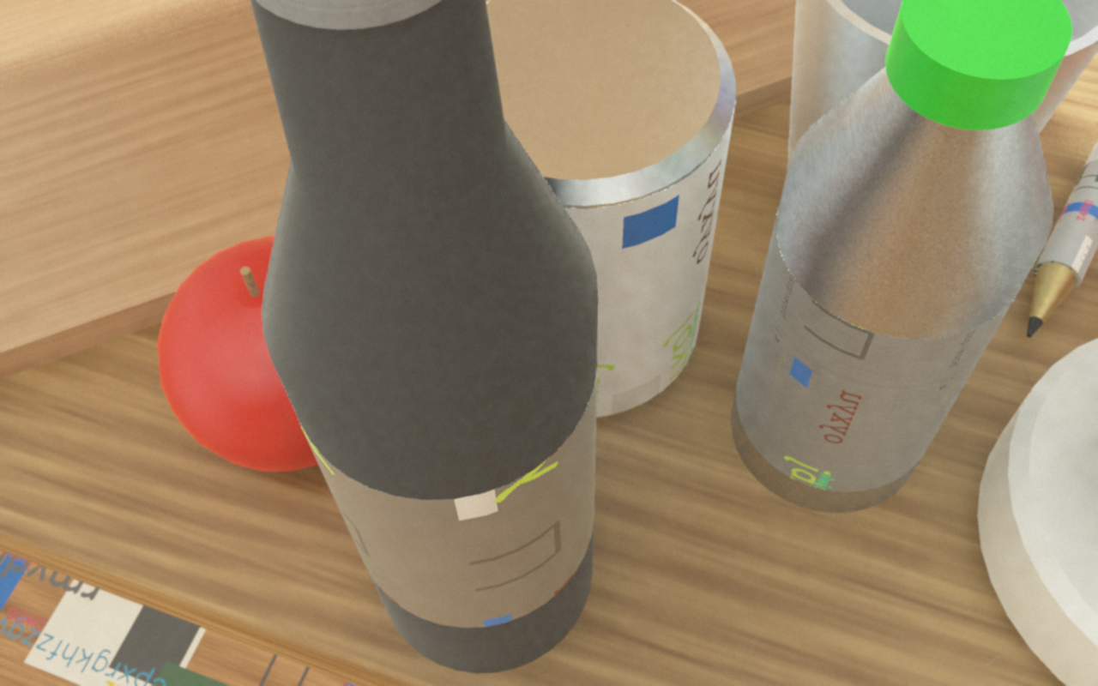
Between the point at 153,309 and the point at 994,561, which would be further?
the point at 153,309

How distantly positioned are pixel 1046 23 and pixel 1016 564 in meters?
0.149

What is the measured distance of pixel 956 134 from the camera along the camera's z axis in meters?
0.213

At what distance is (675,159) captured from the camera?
25.5 cm

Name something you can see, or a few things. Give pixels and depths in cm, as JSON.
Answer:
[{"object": "bottle", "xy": [898, 251], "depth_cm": 22.8}]

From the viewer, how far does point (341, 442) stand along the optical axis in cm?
19.6

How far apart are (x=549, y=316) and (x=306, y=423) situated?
0.050 metres

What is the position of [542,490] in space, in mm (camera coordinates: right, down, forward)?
(-1, 28, 220)

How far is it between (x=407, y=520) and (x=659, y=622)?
0.118 metres

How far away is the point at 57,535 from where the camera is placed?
32.9 cm

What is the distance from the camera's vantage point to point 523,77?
0.880 ft

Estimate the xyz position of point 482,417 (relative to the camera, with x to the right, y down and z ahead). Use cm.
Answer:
(-1.1, 1.2, 18.6)

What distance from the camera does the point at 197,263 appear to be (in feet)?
1.191

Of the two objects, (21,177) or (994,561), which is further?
(21,177)

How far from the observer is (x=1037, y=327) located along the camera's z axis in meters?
0.348

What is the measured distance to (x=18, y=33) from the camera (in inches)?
16.54

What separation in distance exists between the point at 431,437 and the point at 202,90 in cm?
26.1

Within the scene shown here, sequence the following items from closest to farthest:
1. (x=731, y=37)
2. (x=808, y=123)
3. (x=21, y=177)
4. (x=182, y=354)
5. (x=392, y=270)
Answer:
(x=392, y=270) → (x=182, y=354) → (x=808, y=123) → (x=21, y=177) → (x=731, y=37)
